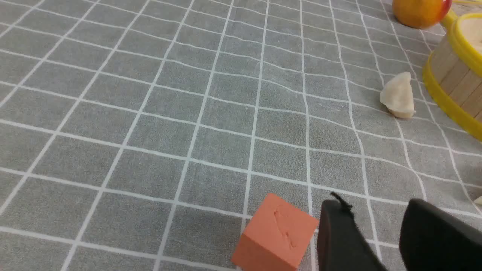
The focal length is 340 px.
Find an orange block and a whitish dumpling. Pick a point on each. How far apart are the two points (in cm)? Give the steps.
Orange block: at (278, 232), depth ≈ 19.6 cm
Whitish dumpling: at (395, 95), depth ≈ 36.0 cm
Offset across the image ≈ 17.2 cm
Depth offset = 36.0 - 19.6 = 16.4 cm
Distance = sqrt(offset across the image^2 + depth offset^2) = sqrt(17.2^2 + 16.4^2) = 23.8 cm
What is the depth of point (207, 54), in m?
0.360
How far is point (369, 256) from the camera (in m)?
0.085
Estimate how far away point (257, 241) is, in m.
0.189
